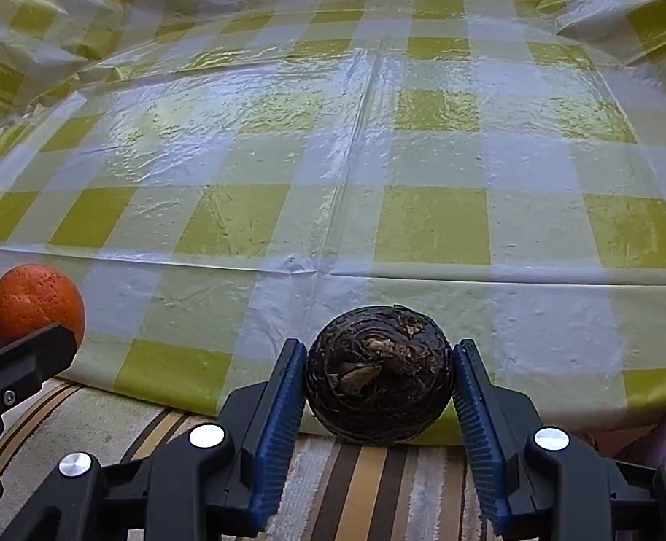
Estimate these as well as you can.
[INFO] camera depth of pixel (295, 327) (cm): 20.0
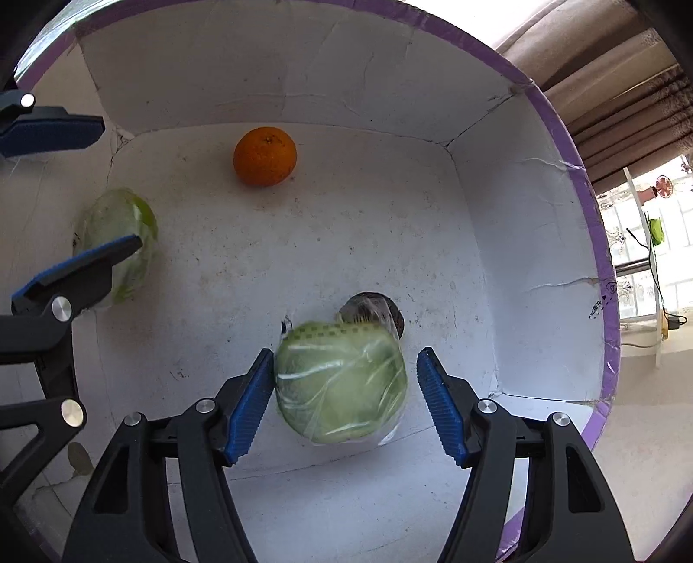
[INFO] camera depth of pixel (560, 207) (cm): 14.1
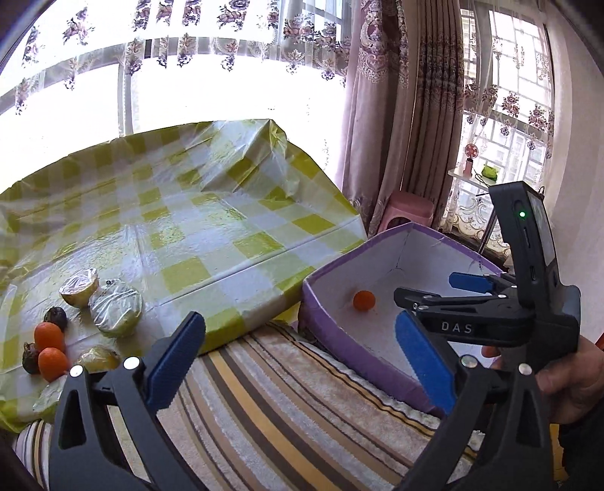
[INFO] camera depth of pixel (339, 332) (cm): 21.5
